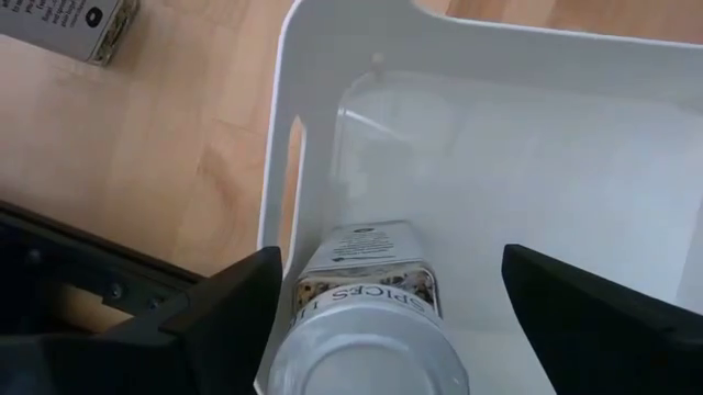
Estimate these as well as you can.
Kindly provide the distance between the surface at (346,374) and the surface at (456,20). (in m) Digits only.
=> 0.159
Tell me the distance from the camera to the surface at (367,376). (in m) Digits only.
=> 0.075
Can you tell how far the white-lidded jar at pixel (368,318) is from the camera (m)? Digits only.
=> 0.076
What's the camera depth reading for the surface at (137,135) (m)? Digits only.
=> 0.187
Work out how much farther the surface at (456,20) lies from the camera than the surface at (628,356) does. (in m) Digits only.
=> 0.103
